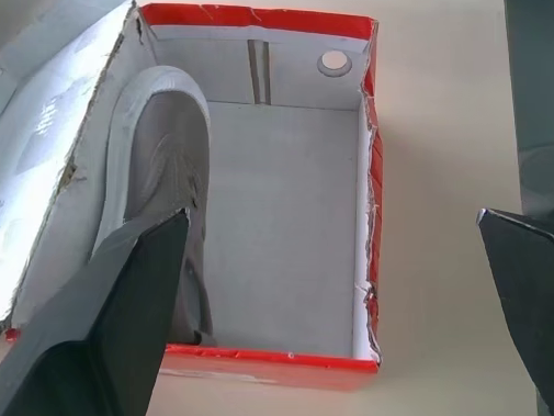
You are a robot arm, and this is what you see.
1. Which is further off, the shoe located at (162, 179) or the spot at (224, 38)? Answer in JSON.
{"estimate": "spot at (224, 38)"}
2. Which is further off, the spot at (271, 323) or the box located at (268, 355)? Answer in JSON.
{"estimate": "spot at (271, 323)"}
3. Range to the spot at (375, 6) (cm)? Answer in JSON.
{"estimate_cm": 34.3}
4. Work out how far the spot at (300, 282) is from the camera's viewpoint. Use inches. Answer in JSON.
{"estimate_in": 9.5}
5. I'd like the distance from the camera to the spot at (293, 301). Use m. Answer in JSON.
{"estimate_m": 0.236}
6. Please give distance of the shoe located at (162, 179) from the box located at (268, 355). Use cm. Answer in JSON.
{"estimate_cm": 9.9}
